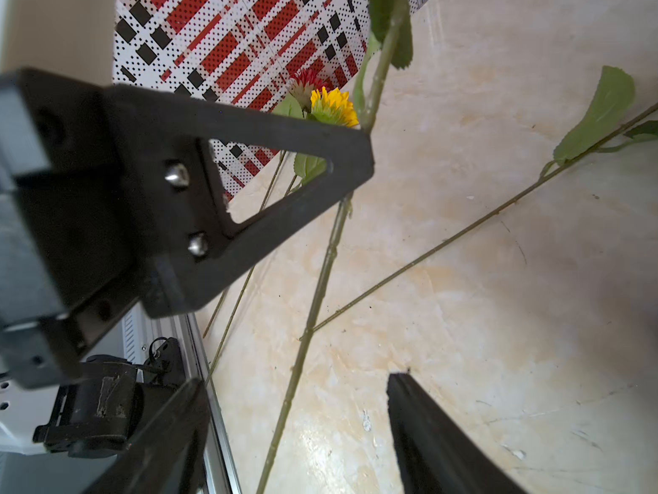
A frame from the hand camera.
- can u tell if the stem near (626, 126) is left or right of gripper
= right
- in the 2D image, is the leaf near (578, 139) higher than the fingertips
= yes
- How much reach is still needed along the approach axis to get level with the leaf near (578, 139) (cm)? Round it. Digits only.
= 23
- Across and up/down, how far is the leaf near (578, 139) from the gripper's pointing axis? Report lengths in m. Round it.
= right: 0.28, up: 0.04
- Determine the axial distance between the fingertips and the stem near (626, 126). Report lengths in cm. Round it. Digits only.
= 22
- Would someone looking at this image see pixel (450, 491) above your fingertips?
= no
